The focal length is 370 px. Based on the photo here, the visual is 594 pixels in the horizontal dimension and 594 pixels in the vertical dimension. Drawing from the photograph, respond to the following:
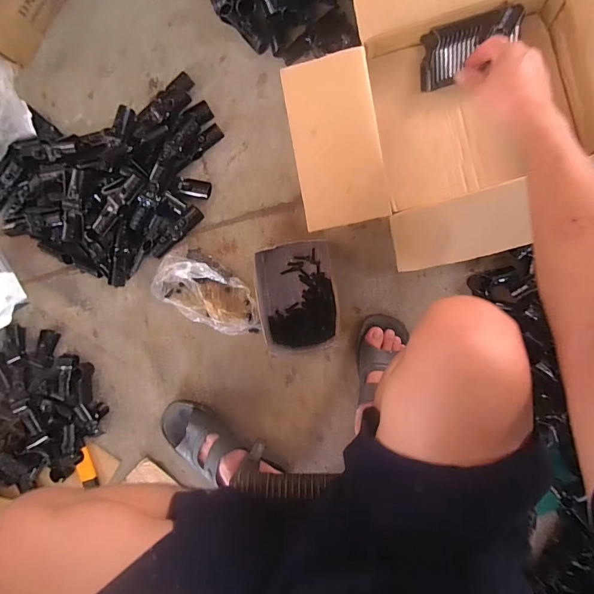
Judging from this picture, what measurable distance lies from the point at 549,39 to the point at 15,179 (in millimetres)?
983

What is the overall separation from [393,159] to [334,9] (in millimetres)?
311

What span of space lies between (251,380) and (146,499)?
1.021 feet

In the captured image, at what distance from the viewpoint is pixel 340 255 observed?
71.9cm

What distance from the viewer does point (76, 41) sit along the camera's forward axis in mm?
750

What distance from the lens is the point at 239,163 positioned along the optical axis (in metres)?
0.734

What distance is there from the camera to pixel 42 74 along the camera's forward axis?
754 mm

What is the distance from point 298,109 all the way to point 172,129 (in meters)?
0.258

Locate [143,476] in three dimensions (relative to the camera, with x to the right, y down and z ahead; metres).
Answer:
(-0.331, 0.386, 0.804)

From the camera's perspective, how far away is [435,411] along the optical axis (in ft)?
1.099

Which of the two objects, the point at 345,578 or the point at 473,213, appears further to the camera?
the point at 473,213

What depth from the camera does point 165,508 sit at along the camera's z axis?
1.683ft

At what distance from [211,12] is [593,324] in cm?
80.8

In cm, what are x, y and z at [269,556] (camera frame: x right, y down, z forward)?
(-3.5, 33.7, 48.5)

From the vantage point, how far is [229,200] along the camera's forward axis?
739 mm

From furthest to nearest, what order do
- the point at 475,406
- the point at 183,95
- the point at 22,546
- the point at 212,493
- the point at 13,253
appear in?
1. the point at 13,253
2. the point at 183,95
3. the point at 212,493
4. the point at 22,546
5. the point at 475,406

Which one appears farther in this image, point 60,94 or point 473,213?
point 60,94

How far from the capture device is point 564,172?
354 mm

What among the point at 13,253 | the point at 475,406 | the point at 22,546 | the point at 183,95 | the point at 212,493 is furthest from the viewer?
the point at 13,253

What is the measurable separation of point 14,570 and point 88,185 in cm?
58.9

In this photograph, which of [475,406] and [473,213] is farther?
[473,213]

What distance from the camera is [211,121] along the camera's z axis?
2.369 feet

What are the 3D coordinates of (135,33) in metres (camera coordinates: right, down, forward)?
(-0.317, -0.517, 0.733)
